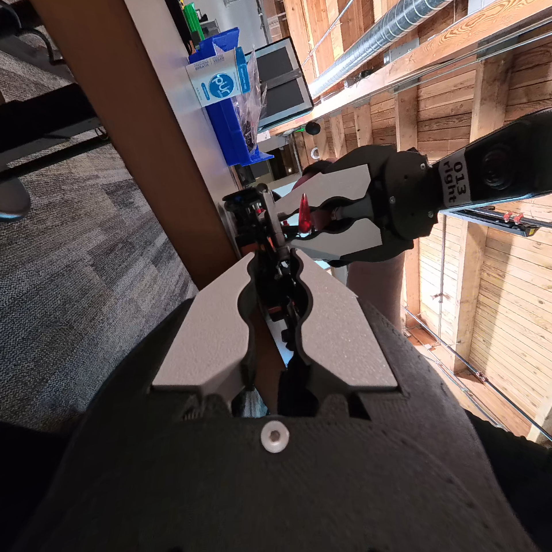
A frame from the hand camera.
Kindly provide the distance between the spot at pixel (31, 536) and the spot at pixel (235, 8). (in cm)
about 721.7 cm
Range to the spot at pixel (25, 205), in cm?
about 80.9 cm
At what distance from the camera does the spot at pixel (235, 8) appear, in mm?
about 4694 mm
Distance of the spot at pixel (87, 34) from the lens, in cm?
about 9.0 cm
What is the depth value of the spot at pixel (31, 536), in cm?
about 4.0 cm
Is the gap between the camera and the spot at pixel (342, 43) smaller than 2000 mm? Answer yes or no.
no
